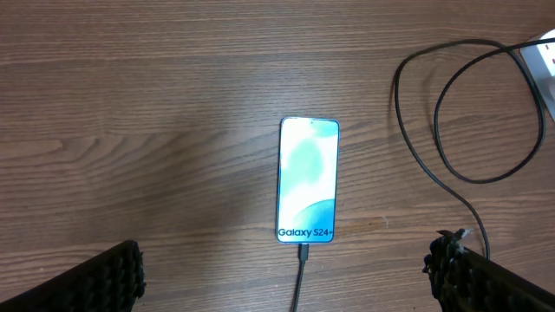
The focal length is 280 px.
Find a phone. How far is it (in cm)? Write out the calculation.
Position in the image: (309, 138)
Endpoints: (304, 243), (311, 118)
Apparent size = √((311 − 304)² + (243 − 118)²) = 125 px
Real size ≈ 15.7 cm
Depth = focal length × real size / apparent size = 280 × 15.7 / 125 = 35.2 cm
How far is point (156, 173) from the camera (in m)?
0.334
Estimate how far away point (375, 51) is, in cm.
37.3
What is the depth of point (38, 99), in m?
0.312
